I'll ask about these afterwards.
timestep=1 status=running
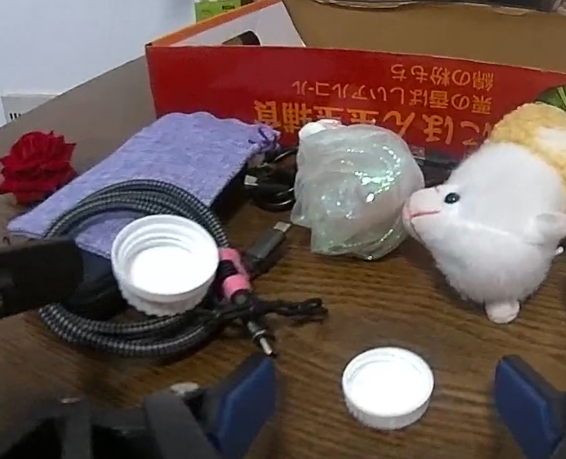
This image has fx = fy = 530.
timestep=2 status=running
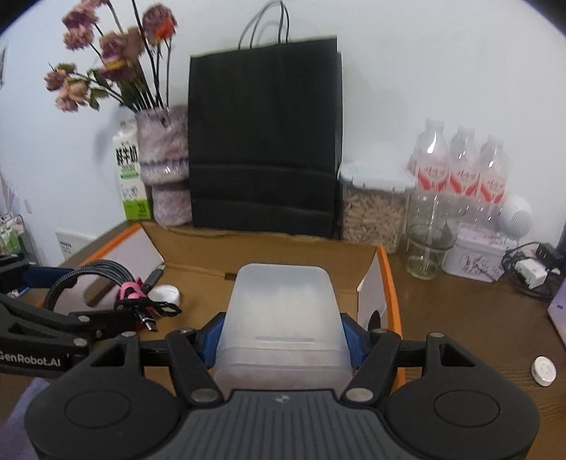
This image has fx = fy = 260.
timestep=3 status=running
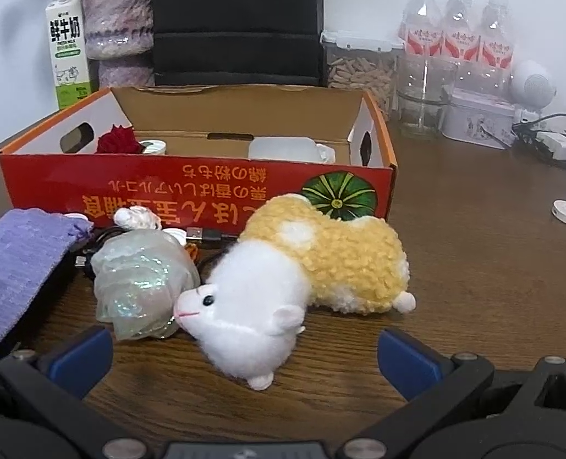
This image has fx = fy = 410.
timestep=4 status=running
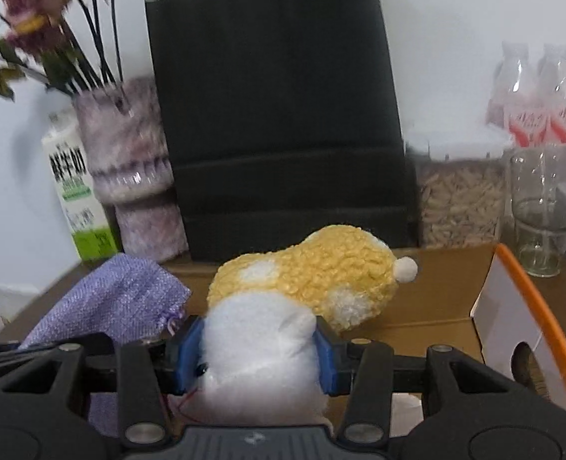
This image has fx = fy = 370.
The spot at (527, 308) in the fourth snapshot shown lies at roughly 18.9 centimeters from the camera.
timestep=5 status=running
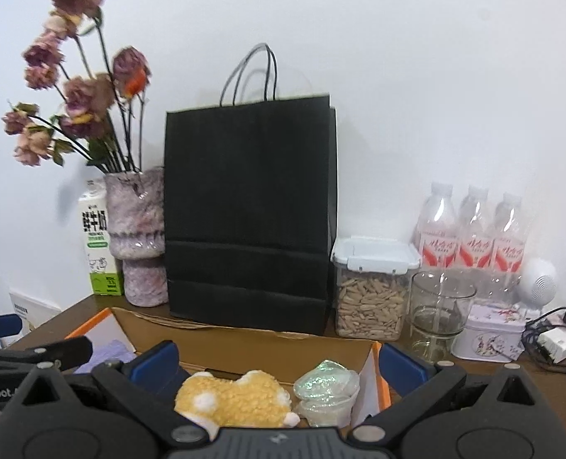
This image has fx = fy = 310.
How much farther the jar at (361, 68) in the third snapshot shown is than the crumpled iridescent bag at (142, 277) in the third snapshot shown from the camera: 34.4 centimeters.
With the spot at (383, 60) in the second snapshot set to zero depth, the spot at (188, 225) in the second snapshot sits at 17.2 centimeters.
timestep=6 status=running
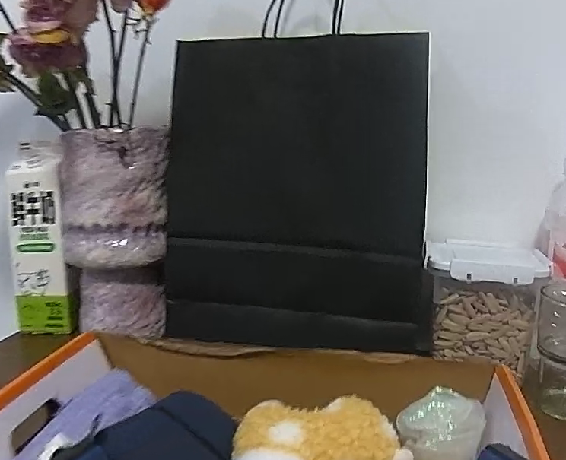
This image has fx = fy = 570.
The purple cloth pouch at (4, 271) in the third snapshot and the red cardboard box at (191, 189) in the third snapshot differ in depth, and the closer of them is the purple cloth pouch.
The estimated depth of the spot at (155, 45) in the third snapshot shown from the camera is 57.2 centimeters.
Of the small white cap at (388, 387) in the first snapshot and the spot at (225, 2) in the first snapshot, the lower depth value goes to the small white cap at (388, 387) in the first snapshot.
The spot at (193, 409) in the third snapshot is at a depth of 19.1 centimeters.
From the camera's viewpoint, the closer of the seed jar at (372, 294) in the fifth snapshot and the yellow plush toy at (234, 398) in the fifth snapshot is the yellow plush toy.
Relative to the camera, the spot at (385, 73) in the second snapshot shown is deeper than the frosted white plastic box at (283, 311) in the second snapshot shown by 22.9 centimeters.
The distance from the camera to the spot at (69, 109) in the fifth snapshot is 34.1 centimeters.
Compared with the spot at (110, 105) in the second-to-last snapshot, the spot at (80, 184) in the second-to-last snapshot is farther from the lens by 26.3 centimeters.
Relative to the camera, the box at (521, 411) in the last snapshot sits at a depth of 31.3 centimeters.
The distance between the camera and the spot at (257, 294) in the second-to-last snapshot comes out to 43.3 centimeters.
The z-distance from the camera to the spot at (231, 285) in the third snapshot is 20.7 centimeters.
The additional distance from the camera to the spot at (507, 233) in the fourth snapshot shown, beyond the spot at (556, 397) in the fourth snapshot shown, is 22.3 centimeters.
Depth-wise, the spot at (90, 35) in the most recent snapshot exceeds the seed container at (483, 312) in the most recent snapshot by 10.0 centimeters.
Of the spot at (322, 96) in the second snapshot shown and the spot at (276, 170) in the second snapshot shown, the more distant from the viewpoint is the spot at (276, 170) in the second snapshot shown.
